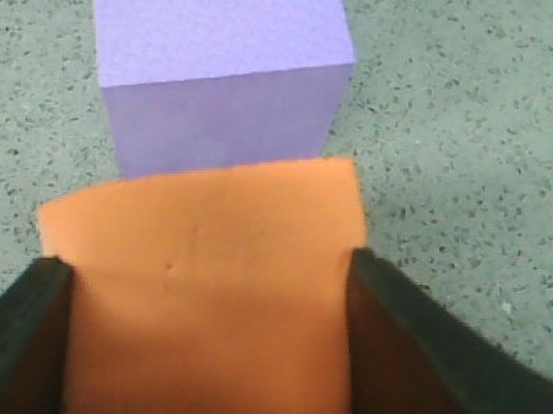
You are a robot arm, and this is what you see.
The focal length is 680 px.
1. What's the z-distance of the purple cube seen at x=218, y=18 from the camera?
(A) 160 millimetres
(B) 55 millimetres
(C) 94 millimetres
A
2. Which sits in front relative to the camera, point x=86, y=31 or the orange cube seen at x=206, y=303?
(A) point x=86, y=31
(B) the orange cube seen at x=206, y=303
B
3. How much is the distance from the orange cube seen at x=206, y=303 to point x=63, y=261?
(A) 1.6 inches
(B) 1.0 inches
B
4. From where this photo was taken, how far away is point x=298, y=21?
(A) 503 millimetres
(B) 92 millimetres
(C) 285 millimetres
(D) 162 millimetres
D
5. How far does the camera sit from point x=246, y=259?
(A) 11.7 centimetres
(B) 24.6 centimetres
A
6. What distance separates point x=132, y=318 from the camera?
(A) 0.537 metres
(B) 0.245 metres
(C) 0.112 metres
C
